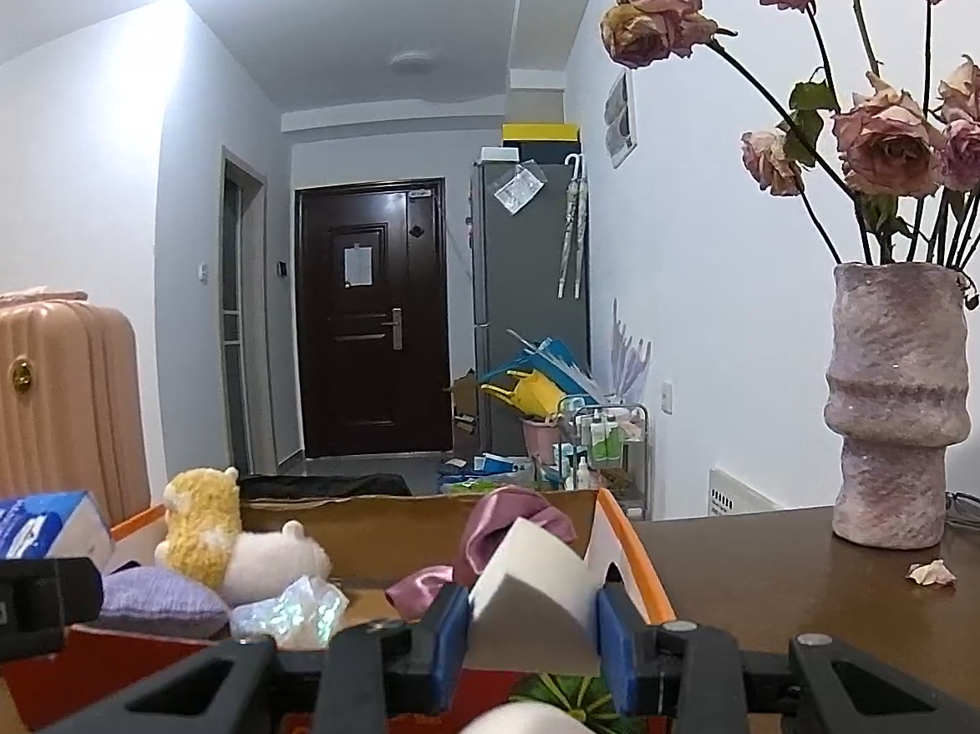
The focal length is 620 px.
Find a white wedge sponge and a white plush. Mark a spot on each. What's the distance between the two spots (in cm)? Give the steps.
White wedge sponge: at (532, 601), depth ≈ 12.6 cm
White plush: at (273, 564), depth ≈ 36.8 cm
Difference in the image plane ≈ 17.0 cm
Depth difference = 36.8 − 12.6 = 24.2 cm
Straight-line distance = √(difference in the image plane² + depth difference²) = √(17.0² + 24.2²) = 29.6 cm
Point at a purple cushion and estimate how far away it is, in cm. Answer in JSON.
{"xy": [156, 597], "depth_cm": 24.1}
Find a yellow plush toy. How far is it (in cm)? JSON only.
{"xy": [202, 526], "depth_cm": 36.1}
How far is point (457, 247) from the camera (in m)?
4.40
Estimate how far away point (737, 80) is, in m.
1.11
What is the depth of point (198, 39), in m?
2.33
